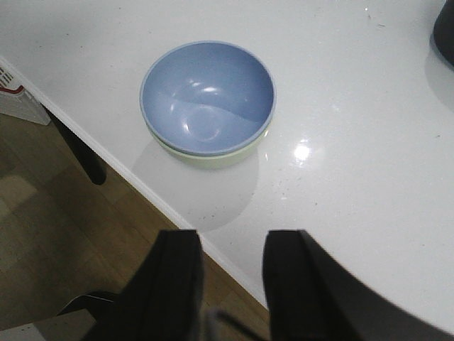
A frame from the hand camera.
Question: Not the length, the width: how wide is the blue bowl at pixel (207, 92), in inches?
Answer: Approximately 5.2 in.

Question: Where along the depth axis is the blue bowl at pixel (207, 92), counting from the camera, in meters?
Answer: Approximately 0.404 m.

